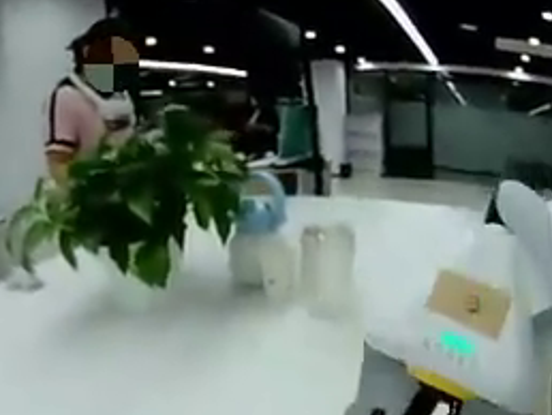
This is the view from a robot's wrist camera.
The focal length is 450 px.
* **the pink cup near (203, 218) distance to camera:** Can't see any pink cup.
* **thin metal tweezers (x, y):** Not in the image.
